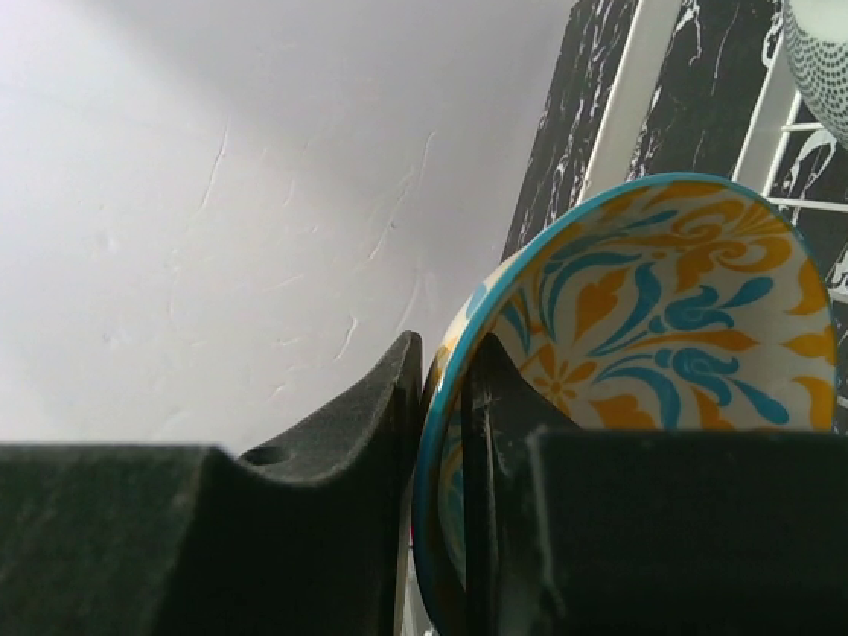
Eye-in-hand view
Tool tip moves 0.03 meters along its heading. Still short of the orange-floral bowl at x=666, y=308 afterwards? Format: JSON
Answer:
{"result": false}
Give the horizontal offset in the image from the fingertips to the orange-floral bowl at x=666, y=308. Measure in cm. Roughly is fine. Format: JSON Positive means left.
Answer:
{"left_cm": -6}
